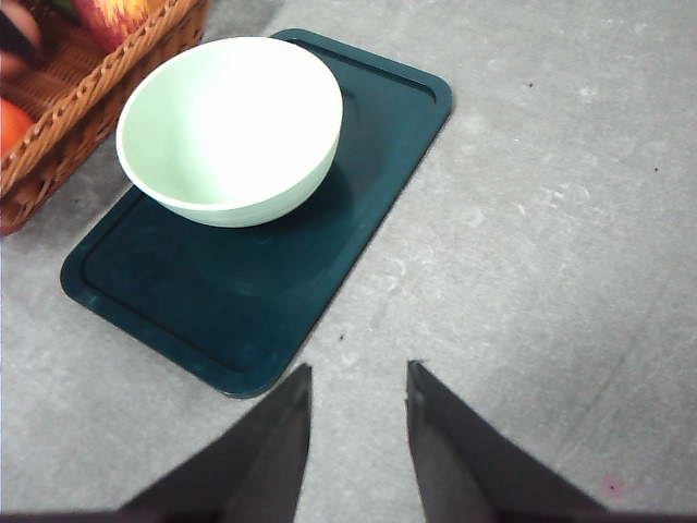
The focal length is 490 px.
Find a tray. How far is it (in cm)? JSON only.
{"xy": [225, 302], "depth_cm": 30.0}
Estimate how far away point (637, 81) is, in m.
0.367
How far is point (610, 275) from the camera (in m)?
0.298
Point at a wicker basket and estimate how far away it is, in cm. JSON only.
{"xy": [73, 93], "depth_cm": 30.8}
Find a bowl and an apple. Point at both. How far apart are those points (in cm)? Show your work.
Bowl: at (229, 131), depth ≈ 34.3 cm
Apple: at (110, 21), depth ≈ 35.0 cm
Difference across the image ≈ 11.7 cm
Depth difference = 35.0 - 34.3 = 0.7 cm
Total distance = √(difference across the image² + depth difference²) = √(11.7² + 0.7²) = 11.7 cm
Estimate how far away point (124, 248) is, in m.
0.322
